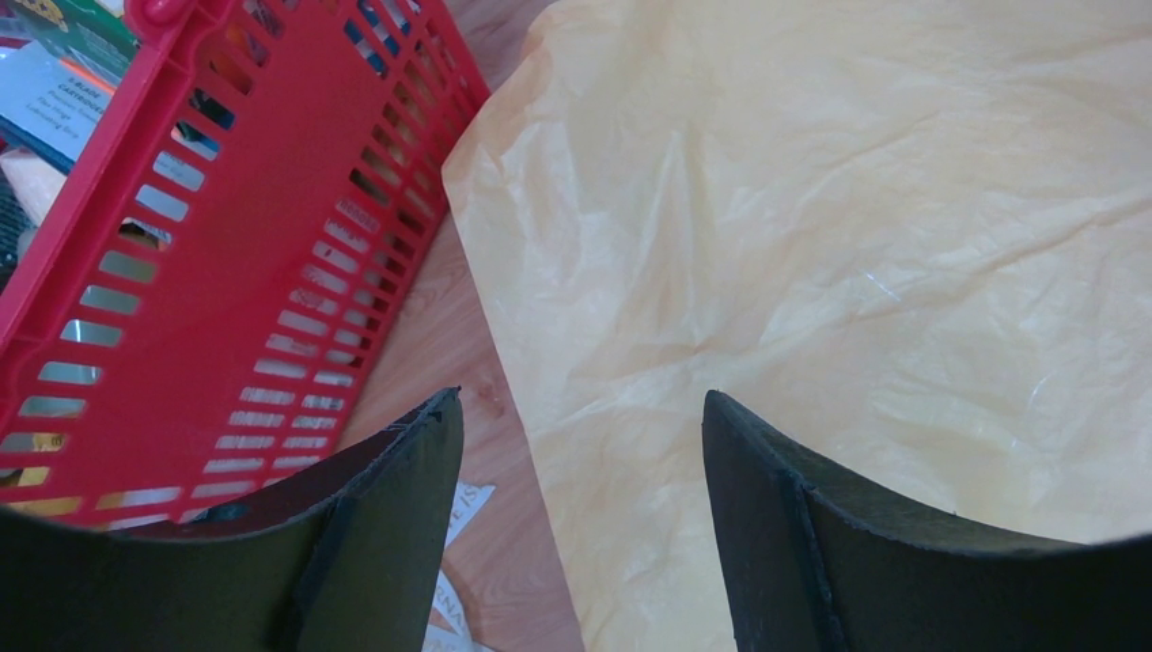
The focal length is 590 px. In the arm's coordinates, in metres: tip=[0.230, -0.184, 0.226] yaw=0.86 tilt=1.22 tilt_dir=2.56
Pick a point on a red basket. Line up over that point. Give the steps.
Red basket: pixel (193, 338)
Spot straight below the gripper: (704, 465)
Gap right in the picture ≈ -0.222 m
Gap up in the picture ≈ 0.053 m
Picture right, in the arm's axes = (cos(yaw), sin(yaw)) = (cos(0.86), sin(0.86)) = (0.652, 0.758)
Picture up, in the arm's axes = (-sin(yaw), cos(yaw)) = (-0.758, 0.652)
Move = gap right × picture right + gap up × picture up = -0.222 × (0.652, 0.758) + 0.053 × (-0.758, 0.652) = (-0.185, -0.134) m
Goal = tip + move = (0.230, -0.184) + (-0.185, -0.134) = (0.045, -0.318) m
Length of the move = √((-0.185)² + (-0.134)²) = 0.228 m
Already lined up (within 0.02 m)? 0.228 ≥ 0.02, so no
